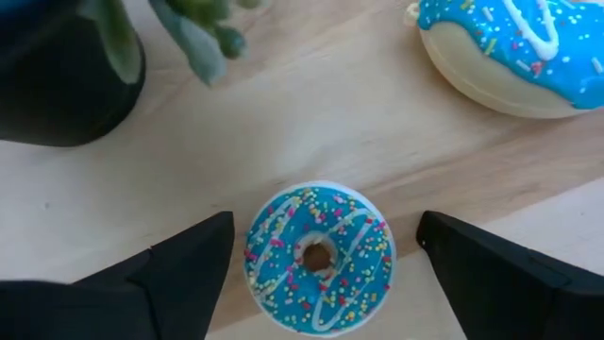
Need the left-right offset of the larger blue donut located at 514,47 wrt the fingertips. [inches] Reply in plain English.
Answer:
Probably 2.5in to the right.
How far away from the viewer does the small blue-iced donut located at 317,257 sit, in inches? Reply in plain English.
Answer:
Close to 4.2in.
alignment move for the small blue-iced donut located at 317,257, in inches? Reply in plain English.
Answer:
The offset is 0.2in to the left and 0.3in down.
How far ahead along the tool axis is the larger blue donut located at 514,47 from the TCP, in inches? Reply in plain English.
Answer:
0.7in from the fingertips.
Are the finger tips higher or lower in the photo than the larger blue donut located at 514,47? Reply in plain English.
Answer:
The finger tips are lower in the photo.
